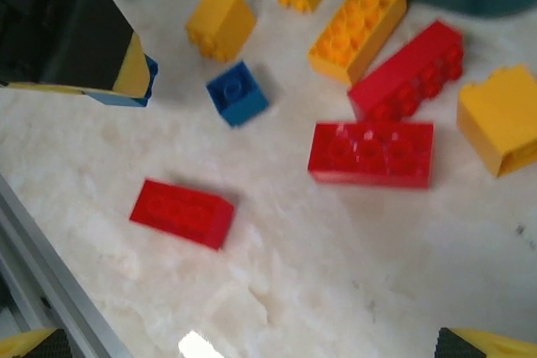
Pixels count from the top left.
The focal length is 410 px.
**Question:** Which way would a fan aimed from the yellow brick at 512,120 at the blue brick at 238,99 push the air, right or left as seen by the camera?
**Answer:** Left.

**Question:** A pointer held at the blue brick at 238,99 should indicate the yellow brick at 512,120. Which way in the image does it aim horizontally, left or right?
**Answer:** Right.

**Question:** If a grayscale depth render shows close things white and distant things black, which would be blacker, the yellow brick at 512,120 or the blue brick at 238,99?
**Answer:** The blue brick.

